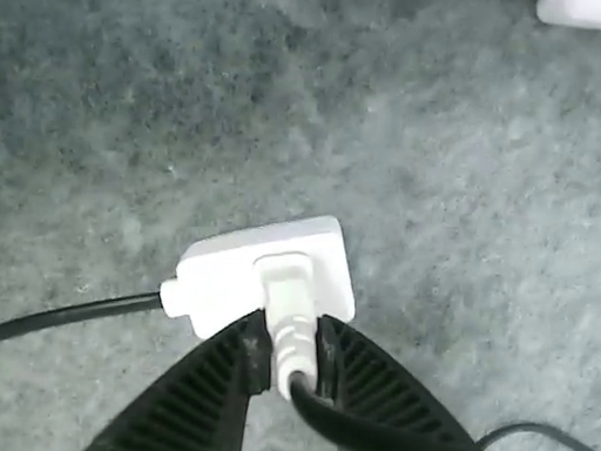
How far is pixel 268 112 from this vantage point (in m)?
0.158

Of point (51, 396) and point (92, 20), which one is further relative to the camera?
point (51, 396)

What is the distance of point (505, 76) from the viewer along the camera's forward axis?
165 millimetres

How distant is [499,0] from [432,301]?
0.324ft

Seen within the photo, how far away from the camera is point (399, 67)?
0.160 m

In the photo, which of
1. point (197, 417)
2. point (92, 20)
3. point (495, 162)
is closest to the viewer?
point (197, 417)

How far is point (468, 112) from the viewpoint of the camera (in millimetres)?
167

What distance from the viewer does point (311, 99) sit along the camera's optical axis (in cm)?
15.9

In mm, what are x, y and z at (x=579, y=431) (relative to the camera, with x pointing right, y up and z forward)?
(119, -88, 217)

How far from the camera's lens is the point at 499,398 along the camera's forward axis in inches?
8.02

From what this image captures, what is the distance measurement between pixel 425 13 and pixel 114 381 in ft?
0.497

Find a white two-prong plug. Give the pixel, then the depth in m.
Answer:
(291, 317), 0.128 m

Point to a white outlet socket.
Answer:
(221, 285)

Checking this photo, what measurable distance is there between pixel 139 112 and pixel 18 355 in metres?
0.086

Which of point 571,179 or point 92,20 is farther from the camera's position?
point 571,179

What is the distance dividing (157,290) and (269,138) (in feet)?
0.196

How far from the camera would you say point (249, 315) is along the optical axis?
5.11 inches

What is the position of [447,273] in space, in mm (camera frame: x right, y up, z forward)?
(52, -17, 183)

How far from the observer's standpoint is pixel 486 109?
0.168 metres
